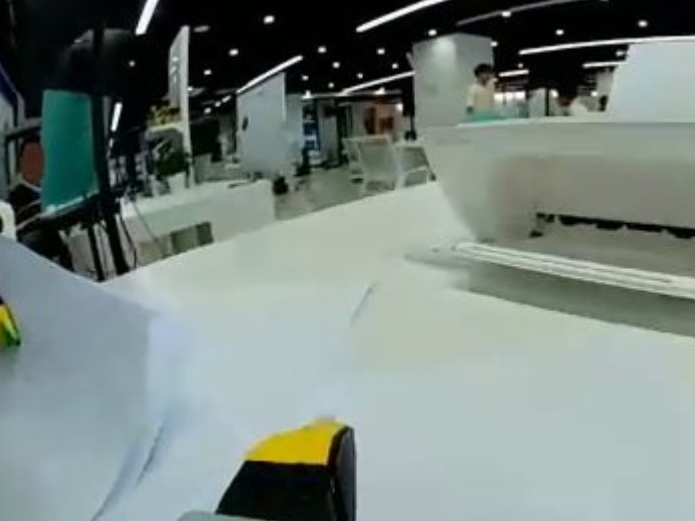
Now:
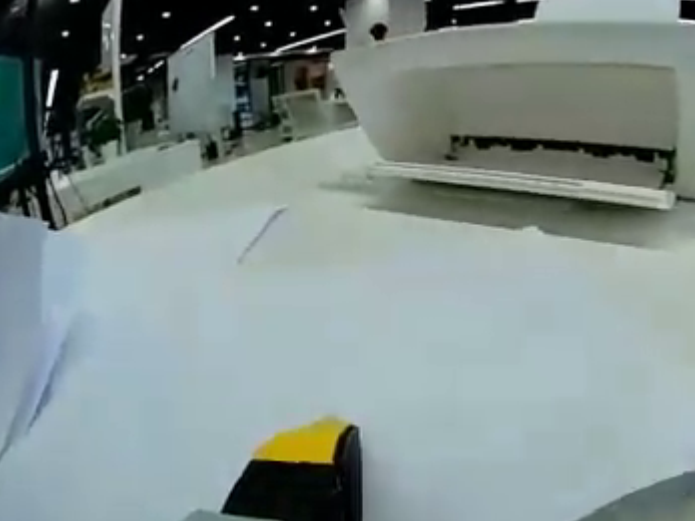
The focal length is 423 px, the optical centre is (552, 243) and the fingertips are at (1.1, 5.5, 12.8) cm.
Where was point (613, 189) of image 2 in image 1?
out of view
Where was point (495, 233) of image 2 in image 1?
[587, 326]
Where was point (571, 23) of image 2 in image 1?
[655, 119]
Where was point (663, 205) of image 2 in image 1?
out of view
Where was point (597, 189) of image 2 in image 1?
[684, 286]
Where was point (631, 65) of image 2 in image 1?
out of view
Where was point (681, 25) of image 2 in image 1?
out of view
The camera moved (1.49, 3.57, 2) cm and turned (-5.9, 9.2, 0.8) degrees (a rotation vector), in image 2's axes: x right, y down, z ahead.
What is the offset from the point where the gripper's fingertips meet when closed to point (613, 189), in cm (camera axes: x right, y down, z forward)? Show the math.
Match in image 1: out of view, so can't triangulate
Depth by eye ~ 28.1 cm
Right of the camera = (x - centre x) * depth / focal length = (613 - 552) * 28.1 / 423 = 4.1 cm
Down from the camera = (y - centre y) * depth / focal length = (189 - 243) * 28.1 / 423 = -3.6 cm
Offset = (right, down, depth) - fingertips = (4.1, -3.6, 28.1) - (1.1, 5.5, 12.8) = (3.0, -9.1, 15.3) cm
Would the fingertips close on that exact spot? no
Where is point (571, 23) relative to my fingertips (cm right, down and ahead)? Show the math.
Match in image 1: (655, 119)
Lens distortion: too large to triangulate
Depth by eye ~ 28.1 cm
Right of the camera ~ 1.5 cm
Down from the camera ~ -16.2 cm
Offset = (right, down, depth) - fingertips = (1.5, -16.2, 28.1) - (1.1, 5.5, 12.8) = (0.4, -21.7, 15.3) cm
Would the fingertips close on that exact spot? no
